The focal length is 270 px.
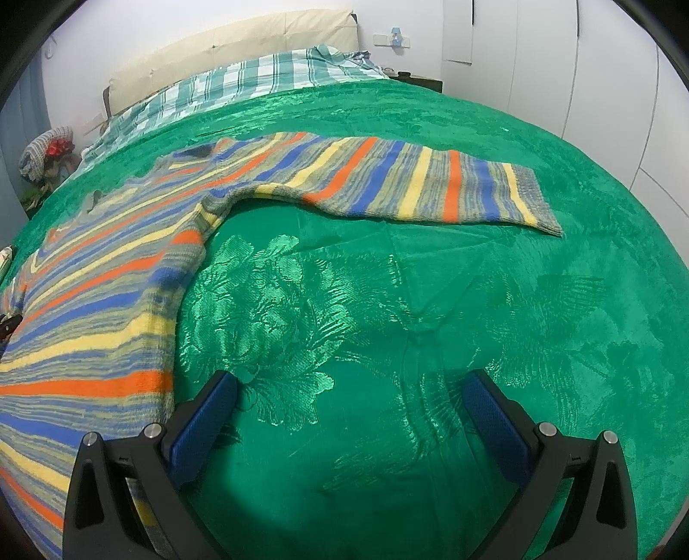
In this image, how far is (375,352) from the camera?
10.2 centimetres

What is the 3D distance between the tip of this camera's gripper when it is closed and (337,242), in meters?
0.065

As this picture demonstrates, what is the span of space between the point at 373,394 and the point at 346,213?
0.342 feet

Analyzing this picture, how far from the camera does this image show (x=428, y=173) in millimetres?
181

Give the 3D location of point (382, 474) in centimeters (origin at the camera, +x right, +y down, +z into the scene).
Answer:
(1.1, 5.9, 7.3)

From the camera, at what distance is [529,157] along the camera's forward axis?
0.210 metres

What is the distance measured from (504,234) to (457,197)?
42 mm

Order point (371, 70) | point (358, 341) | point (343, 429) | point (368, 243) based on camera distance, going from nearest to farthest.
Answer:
point (343, 429), point (358, 341), point (368, 243), point (371, 70)

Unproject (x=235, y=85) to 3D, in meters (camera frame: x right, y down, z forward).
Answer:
(-0.544, -1.014, 0.897)

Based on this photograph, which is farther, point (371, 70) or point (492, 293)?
point (371, 70)

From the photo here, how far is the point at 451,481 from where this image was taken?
0.227ft

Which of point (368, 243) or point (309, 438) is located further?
point (368, 243)

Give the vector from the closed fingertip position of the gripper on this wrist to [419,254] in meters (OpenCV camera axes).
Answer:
(0.035, -0.057, 0.003)

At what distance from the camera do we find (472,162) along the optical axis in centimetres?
19.4

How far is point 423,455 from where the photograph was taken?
76 mm

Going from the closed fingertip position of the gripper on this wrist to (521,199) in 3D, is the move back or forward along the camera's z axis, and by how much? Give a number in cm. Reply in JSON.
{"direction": "forward", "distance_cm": 2.9}

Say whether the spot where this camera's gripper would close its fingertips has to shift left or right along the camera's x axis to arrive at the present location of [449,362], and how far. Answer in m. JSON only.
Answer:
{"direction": "right", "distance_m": 0.039}

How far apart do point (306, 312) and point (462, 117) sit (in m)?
0.362

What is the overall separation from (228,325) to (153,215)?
14.5 centimetres

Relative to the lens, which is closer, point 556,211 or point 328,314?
point 328,314

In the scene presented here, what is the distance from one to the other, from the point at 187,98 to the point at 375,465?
1.536 m

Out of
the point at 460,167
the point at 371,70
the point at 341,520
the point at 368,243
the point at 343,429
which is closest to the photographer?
the point at 341,520

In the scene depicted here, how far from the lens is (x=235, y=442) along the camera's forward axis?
8.1cm

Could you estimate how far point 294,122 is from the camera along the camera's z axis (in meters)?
0.313

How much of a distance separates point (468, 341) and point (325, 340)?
0.195 ft

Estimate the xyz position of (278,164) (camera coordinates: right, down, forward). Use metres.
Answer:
(-0.057, -0.106, 0.193)

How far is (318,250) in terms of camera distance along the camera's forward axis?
0.447 feet
